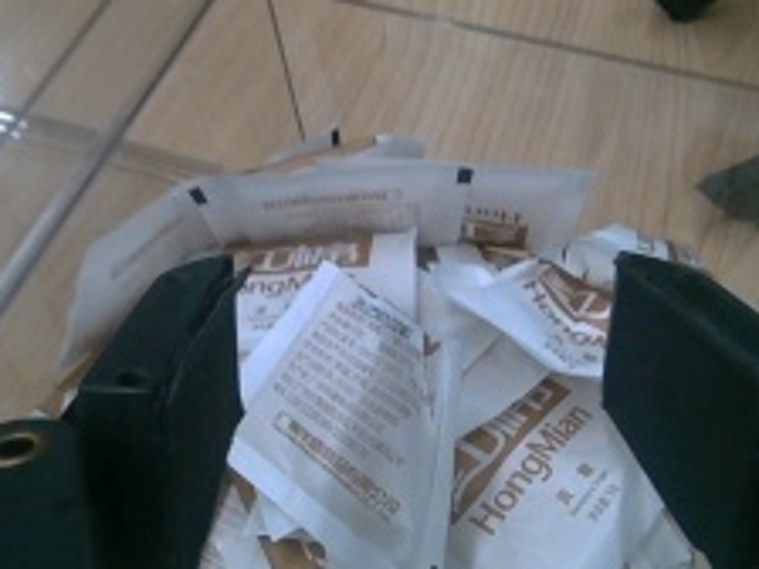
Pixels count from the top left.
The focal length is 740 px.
Would the white printed packet at x=343, y=441 go between two walls 9.4 centimeters apart? Yes or no? -> Yes
distance camera the white printed packet at x=343, y=441
In cm, please. Reply in plain English. -> The depth is 14.6 centimeters.
